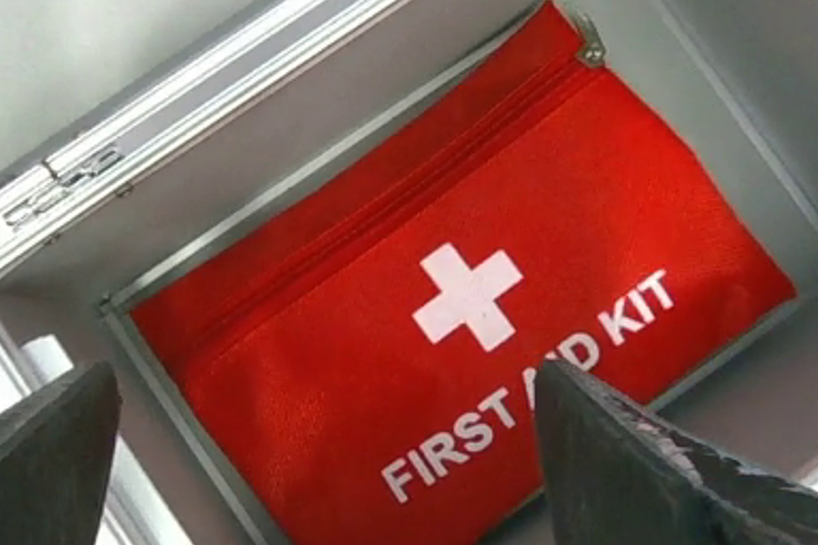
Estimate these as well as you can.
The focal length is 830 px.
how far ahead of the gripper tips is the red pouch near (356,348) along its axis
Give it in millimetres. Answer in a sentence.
Looking down the gripper's axis, the fingertips are behind the red pouch by 76 mm.

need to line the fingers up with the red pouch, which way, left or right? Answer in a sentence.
In this image, the red pouch sits on the gripper's right.

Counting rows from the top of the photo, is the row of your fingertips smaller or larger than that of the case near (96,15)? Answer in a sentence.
The row number is larger for the fingertips.

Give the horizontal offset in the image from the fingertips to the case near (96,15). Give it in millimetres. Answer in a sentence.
Laterally, the case lies away from the gripper tips by 57 mm to the left.

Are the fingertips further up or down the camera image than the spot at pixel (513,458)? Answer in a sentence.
The fingertips are further up in the camera image.

